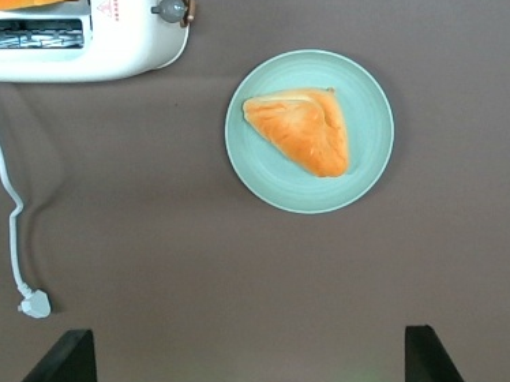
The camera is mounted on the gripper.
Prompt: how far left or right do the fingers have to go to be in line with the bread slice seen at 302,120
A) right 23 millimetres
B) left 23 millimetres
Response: A) right 23 millimetres

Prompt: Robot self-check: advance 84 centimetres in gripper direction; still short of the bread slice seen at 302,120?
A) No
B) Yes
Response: A) No

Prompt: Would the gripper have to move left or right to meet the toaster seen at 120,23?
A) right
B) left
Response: B) left

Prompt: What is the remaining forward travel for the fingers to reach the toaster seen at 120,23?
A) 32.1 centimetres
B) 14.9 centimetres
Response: A) 32.1 centimetres

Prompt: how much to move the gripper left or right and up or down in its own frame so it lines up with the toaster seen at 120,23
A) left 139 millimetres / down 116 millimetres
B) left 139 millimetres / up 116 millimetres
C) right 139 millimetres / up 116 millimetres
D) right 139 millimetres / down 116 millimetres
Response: B) left 139 millimetres / up 116 millimetres

